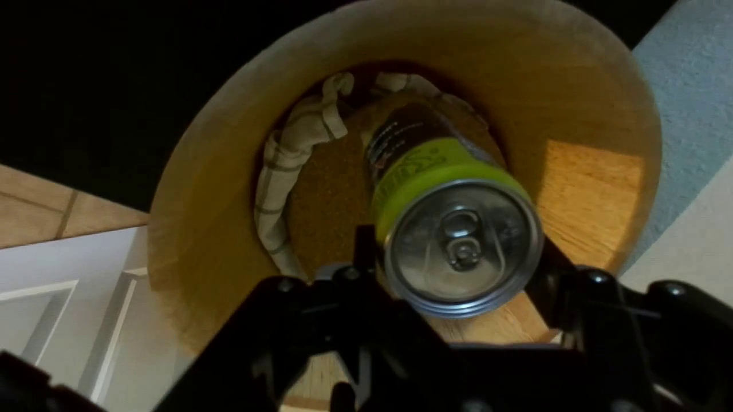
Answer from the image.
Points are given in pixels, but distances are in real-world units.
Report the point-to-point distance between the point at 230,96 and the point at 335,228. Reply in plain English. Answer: That's roughly 17.3 cm.
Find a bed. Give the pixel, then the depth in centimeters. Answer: I don't see a bed.
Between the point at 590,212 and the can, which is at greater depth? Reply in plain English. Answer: The point at 590,212 lies farther out.
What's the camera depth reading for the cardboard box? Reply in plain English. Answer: There isn't a cardboard box in this view.
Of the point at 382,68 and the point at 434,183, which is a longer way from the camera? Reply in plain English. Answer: The point at 382,68 is more distant.
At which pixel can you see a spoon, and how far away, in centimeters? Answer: I don't see a spoon.
